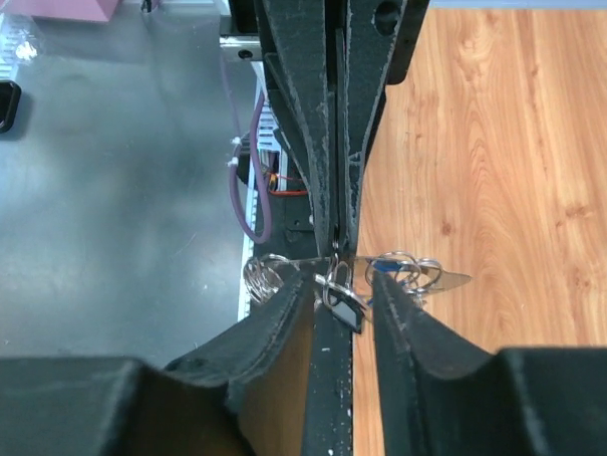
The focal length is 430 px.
what is distance of the surface at (29, 345) to the camera
Measure in inches. A rough figure will do. Return JSON. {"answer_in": 20}
what is distance of the surface at (469, 114) to the camera
Measure in inches. A rough figure will do. Return JSON. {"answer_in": 22}
what is distance of the surface at (256, 206) to the camera
Measure in inches. A rough figure will do. Return JSON. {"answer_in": 21}
what is distance of the surface at (184, 192) to the camera
Measure in inches. A rough figure will do. Return JSON. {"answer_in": 22}
what is distance of the surface at (376, 126) to the camera
Measure in inches. A rough figure will do. Return JSON. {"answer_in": 6}
